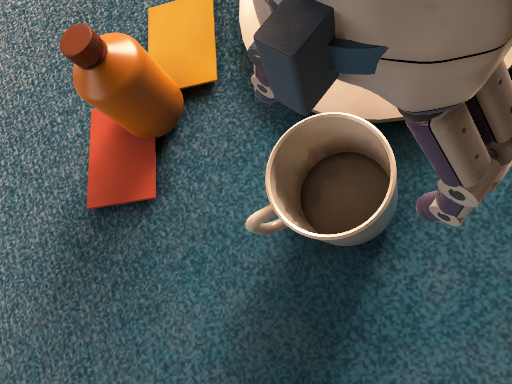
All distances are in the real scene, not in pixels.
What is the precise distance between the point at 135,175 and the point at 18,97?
0.25 meters

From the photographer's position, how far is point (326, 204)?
394mm

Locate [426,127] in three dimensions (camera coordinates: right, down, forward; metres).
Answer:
(0.059, -0.022, 0.140)

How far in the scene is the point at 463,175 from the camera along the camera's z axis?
153mm

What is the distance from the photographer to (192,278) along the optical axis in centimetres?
42.1

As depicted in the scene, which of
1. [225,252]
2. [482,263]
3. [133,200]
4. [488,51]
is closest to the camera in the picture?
[488,51]

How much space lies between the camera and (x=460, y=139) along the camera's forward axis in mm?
143

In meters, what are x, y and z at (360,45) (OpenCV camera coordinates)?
(0.029, -0.041, 0.112)

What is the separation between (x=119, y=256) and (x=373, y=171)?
289 millimetres

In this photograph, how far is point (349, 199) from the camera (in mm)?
387

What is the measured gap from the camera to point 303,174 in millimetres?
399

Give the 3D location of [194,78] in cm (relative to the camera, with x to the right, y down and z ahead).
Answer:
(-7.2, -13.4, 47.6)

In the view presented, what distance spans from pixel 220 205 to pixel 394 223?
178 millimetres

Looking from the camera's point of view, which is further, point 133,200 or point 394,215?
point 133,200

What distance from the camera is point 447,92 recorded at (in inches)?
4.68

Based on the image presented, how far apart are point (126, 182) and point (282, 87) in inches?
14.80

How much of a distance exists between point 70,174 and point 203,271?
0.22 metres

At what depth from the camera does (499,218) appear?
1.167ft

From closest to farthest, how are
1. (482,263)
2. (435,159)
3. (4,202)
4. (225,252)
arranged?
(435,159)
(482,263)
(225,252)
(4,202)

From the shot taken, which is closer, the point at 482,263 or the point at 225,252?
the point at 482,263

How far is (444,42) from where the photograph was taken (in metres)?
0.10

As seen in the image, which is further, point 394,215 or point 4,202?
point 4,202

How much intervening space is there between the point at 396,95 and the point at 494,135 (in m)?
0.06
